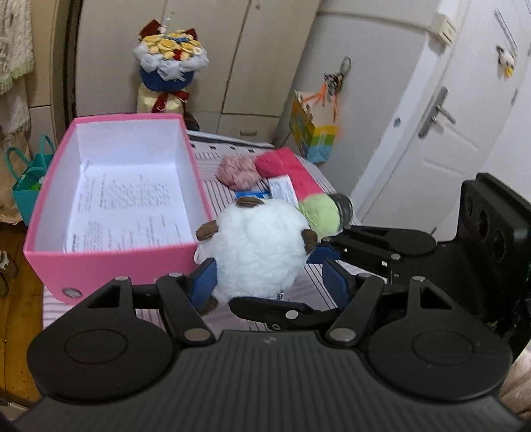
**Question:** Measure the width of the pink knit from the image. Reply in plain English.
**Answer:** Probably around 0.086 meters.

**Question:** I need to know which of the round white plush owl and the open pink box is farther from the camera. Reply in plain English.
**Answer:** Probably the open pink box.

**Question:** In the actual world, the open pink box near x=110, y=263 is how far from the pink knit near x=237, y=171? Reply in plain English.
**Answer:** About 0.314 meters.

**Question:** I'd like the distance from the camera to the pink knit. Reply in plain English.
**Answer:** Around 0.468 meters.

